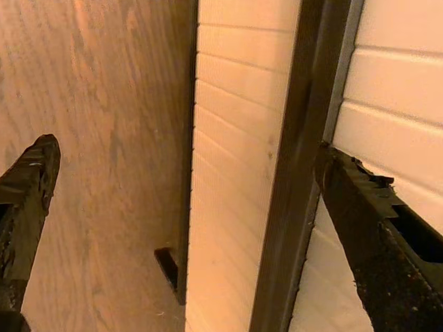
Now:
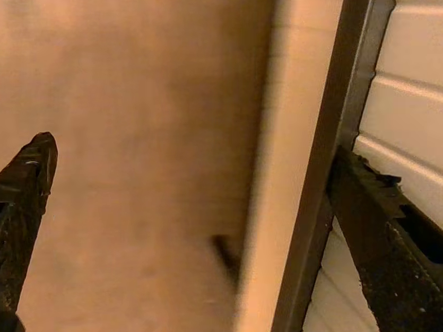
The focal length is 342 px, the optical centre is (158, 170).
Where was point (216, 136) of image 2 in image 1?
[149, 152]
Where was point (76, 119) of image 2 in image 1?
[8, 144]
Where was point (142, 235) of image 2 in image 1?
[85, 253]
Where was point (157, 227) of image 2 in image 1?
[100, 245]
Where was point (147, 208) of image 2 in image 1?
[88, 226]
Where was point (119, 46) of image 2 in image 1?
[47, 71]
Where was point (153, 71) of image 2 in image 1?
[83, 94]
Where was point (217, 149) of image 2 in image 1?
[152, 165]
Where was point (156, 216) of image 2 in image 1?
[98, 233]
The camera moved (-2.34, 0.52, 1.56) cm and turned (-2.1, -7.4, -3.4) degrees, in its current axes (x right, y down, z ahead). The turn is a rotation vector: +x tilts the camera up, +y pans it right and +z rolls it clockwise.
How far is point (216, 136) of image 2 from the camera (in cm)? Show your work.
In image 1: (149, 152)
Lens distortion: small
Without the rotation = (149, 152) rotated by (2.1, 7.4, 3.4) degrees = (195, 140)
Disparity in x = 195 − 216 = -21 px
Pixels from centre = 195 − 158 = 37 px
Depth = (focal length × move right − pixels from centre × move ahead) ÷ disparity = (342 × (-2.34) − 37 × 1.56) ÷ (-21) = (-800.28 − 57.72) ÷ (-21) = -858 ÷ (-21) = 40.9 cm
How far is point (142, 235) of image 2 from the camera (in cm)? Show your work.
In image 1: (85, 253)
Lens distortion: small
Without the rotation = (85, 253) rotated by (2.1, 7.4, 3.4) degrees = (126, 235)
Disparity in x = 126 − 142 = -16 px
Pixels from centre = 126 − 158 = -32 px
Depth = (focal length × move right − pixels from centre × move ahead) ÷ disparity = (342 × (-2.34) − (-32) × 1.56) ÷ (-16) = (-800.28 − (-49.92)) ÷ (-16) = -750.36 ÷ (-16) = 46.9 cm
